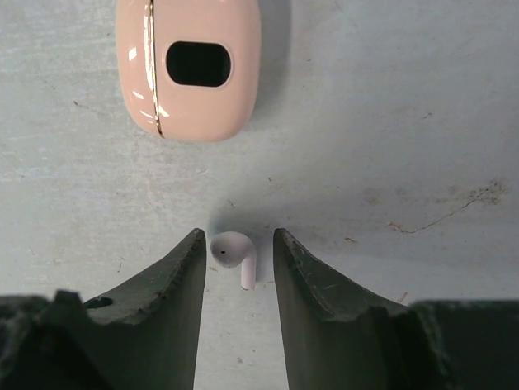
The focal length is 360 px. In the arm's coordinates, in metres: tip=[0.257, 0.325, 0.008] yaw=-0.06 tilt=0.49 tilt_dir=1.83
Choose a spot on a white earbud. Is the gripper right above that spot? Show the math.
White earbud: pixel (233, 251)
Where the gripper would land: (238, 233)
Offset right in the picture: about -0.003 m
Offset up in the picture: about -0.007 m
Picture right, in the arm's axes = (cos(yaw), sin(yaw)) = (cos(-0.06), sin(-0.06)) = (0.998, -0.060)
Picture up, in the arm's axes = (-sin(yaw), cos(yaw)) = (0.060, 0.998)
Move = offset right * picture right + offset up * picture up = -0.003 * (0.998, -0.060) + (-0.007) * (0.060, 0.998) = (-0.003, -0.007) m
New position = tip + move = (0.257, 0.325) + (-0.003, -0.007) = (0.254, 0.318) m
Length of the move = sqrt((-0.003)^2 + (-0.007)^2) = 0.008 m
Lined up (within 0.02 m)? 0.008 < 0.02, so yes
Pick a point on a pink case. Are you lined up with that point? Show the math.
Pink case: pixel (188, 64)
Where the gripper would land: (238, 233)
Offset right in the picture: about -0.010 m
Offset up in the picture: about 0.070 m
Picture right, in the arm's axes = (cos(yaw), sin(yaw)) = (cos(-0.06), sin(-0.06)) = (0.998, -0.060)
Picture up, in the arm's axes = (-sin(yaw), cos(yaw)) = (0.060, 0.998)
Move = offset right * picture right + offset up * picture up = -0.010 * (0.998, -0.060) + 0.070 * (0.060, 0.998) = (-0.006, 0.070) m
New position = tip + move = (0.257, 0.325) + (-0.006, 0.070) = (0.251, 0.395) m
Length of the move = sqrt((-0.006)^2 + 0.070^2) = 0.070 m
Lined up (within 0.02 m)? 0.070 >= 0.02, so no
